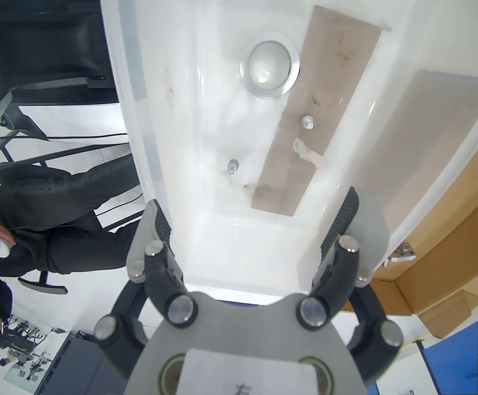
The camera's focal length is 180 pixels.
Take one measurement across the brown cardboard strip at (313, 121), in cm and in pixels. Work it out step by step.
Real size ≈ 21.4 cm
Edges: (283, 214), (349, 16)
Apparent size = √((349 - 283)² + (214 - 16)²) = 209 px
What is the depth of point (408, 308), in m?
0.299
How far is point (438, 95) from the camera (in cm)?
12.9
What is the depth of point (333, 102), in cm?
17.3
